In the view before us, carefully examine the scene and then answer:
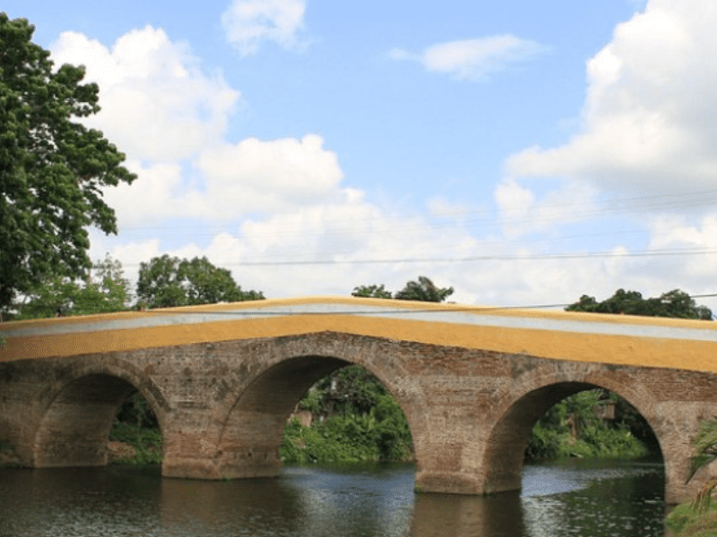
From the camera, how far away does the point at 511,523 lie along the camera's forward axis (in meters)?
14.1

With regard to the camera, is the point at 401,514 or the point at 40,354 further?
the point at 40,354

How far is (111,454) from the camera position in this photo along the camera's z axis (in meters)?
24.4

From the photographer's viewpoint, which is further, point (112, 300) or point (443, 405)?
point (112, 300)

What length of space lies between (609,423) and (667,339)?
2383 centimetres

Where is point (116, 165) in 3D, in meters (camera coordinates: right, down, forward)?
(-5.00, -2.15, 21.74)

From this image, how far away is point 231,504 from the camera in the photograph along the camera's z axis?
15836 millimetres

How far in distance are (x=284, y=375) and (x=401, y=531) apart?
7177 millimetres

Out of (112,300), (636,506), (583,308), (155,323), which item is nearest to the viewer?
(636,506)

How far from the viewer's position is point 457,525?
13.6 metres

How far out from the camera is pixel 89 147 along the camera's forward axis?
20914mm

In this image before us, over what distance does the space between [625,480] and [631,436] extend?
51.8ft

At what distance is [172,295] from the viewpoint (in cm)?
3325

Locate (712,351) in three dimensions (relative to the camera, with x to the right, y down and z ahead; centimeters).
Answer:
(532, 125, 1564)

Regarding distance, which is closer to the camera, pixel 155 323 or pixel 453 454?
pixel 453 454

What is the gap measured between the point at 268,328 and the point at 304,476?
4409 mm

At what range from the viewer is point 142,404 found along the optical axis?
26557mm

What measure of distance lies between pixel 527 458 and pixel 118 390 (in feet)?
44.6

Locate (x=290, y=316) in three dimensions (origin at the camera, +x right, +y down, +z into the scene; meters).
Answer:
(-1.23, 0.88, 19.08)

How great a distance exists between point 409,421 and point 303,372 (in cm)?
337

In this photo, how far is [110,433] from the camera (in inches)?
998

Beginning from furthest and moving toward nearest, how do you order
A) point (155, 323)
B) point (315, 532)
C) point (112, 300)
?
point (112, 300) > point (155, 323) > point (315, 532)

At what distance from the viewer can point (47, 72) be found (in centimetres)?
2028
